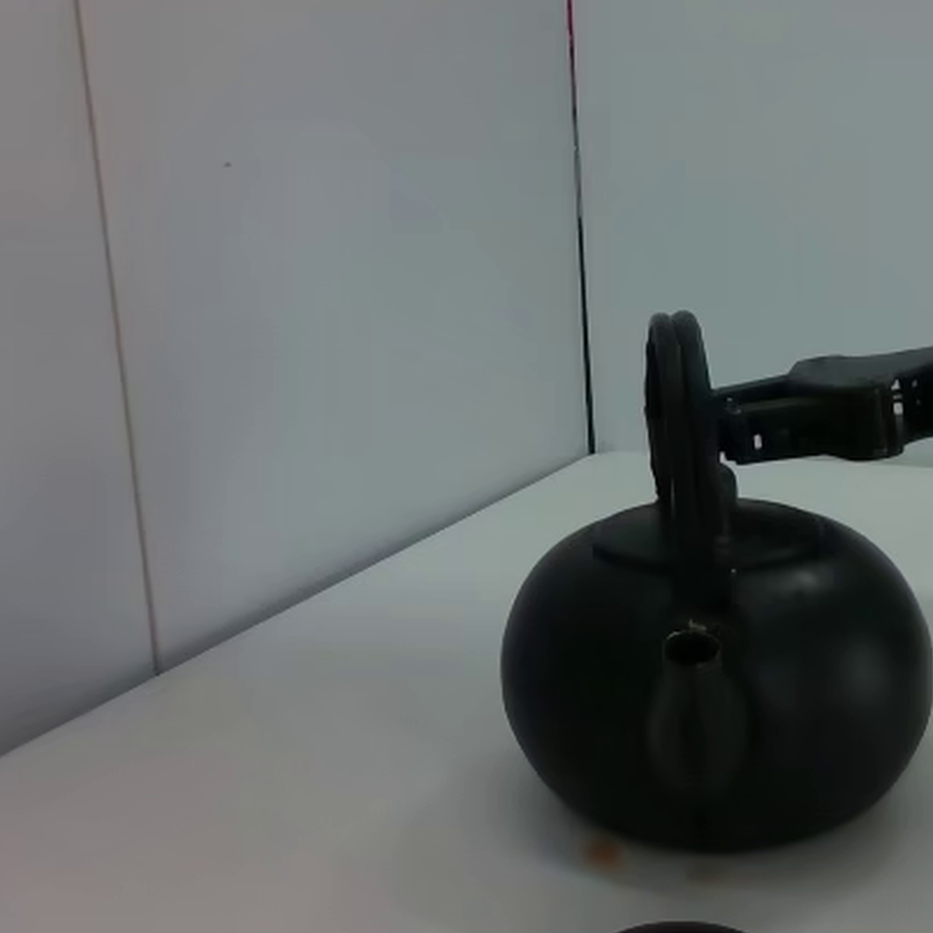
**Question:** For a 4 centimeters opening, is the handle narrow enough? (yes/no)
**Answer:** yes

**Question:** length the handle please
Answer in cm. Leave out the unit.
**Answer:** 7

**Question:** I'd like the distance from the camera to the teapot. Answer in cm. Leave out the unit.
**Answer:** 40

